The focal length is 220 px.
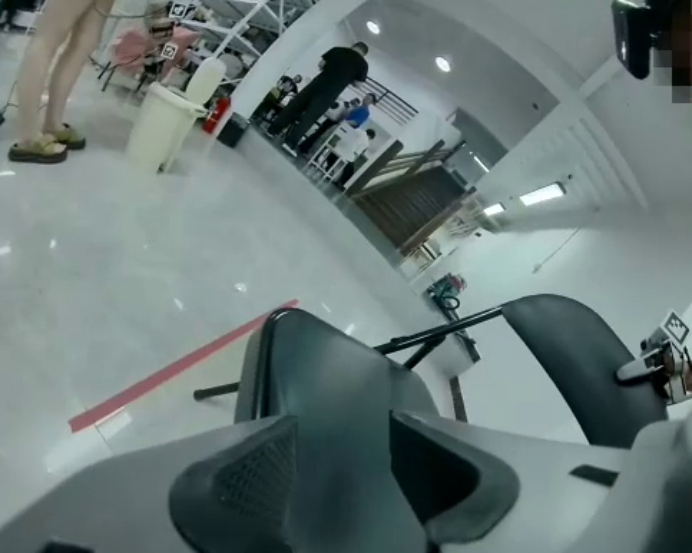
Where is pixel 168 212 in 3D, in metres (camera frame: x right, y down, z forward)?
(-0.754, -0.298, 0.775)

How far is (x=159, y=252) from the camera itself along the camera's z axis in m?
0.622

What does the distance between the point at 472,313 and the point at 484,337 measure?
2.442 ft

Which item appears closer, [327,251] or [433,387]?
[433,387]

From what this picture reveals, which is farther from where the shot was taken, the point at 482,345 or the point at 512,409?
the point at 482,345

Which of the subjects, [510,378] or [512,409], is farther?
[510,378]

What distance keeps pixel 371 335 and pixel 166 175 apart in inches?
59.93

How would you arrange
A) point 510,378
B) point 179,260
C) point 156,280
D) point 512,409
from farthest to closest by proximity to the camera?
point 510,378 > point 512,409 > point 179,260 > point 156,280

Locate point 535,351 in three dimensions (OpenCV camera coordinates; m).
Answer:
(0.344, 0.124, 0.301)

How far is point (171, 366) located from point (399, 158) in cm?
458.0

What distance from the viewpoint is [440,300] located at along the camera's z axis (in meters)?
2.712

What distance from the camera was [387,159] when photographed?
138.60 inches

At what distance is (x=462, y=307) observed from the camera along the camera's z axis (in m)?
3.143

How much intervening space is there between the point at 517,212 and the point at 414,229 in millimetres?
2568

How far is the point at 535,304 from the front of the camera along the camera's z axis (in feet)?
1.139

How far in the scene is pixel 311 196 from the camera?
6.657 feet

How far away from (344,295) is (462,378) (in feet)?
4.658

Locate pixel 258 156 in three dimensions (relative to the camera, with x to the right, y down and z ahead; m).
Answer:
(-0.915, -1.297, 2.125)

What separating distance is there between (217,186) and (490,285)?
3.521m

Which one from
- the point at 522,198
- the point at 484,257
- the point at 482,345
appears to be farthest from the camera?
the point at 484,257

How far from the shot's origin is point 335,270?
1.696 metres

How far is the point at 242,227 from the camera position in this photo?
114.3 centimetres

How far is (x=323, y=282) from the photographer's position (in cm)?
137.0
